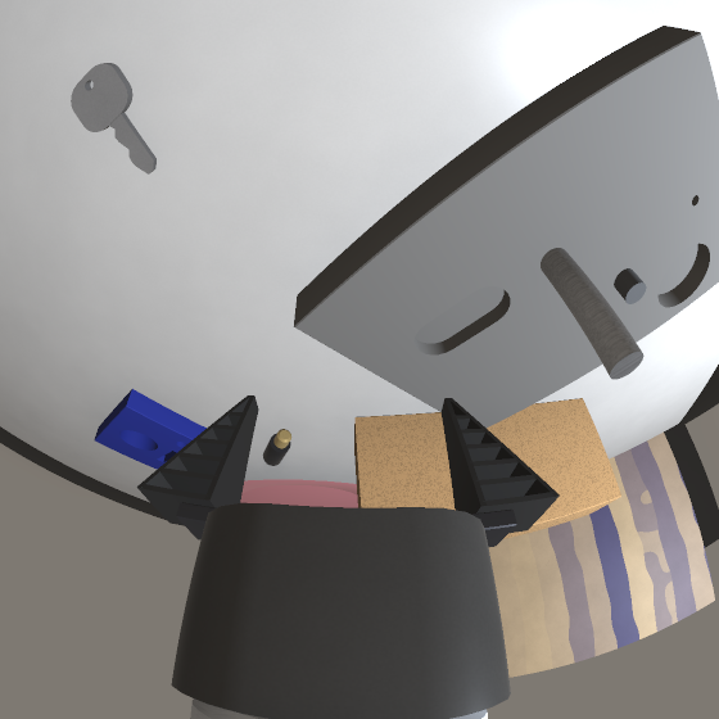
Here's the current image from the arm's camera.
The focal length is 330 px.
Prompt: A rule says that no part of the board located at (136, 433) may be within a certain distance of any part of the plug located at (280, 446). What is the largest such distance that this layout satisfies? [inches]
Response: 1.7 in

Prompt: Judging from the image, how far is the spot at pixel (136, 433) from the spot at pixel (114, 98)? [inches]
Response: 9.9 in

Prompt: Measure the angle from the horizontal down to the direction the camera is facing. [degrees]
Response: 40 deg

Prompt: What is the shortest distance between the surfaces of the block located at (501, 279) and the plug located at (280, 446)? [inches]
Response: 3.9 in

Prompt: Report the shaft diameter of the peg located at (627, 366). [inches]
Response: 0.5 in

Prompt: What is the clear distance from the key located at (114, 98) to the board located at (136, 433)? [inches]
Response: 6.0 in

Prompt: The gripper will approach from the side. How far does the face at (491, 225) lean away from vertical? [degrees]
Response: 90 deg

